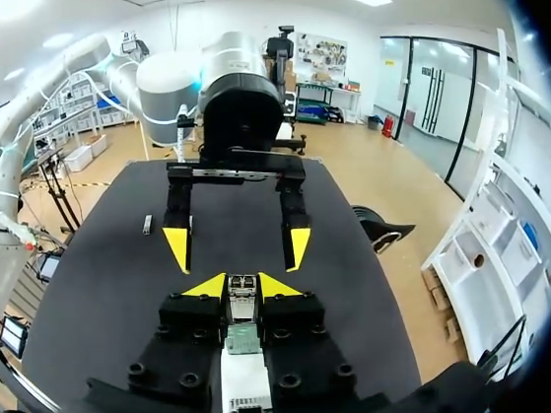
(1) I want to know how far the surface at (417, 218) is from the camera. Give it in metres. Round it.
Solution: The surface at (417, 218) sits about 1.74 m away.
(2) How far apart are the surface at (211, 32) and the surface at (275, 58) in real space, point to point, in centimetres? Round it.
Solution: About 205 cm.
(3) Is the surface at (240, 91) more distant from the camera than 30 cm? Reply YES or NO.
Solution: NO
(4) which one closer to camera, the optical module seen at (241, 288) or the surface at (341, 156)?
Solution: The optical module seen at (241, 288) is closer.
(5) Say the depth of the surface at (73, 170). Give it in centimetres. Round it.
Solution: About 188 cm.
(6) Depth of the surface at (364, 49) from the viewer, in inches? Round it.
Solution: The depth is 126 in.
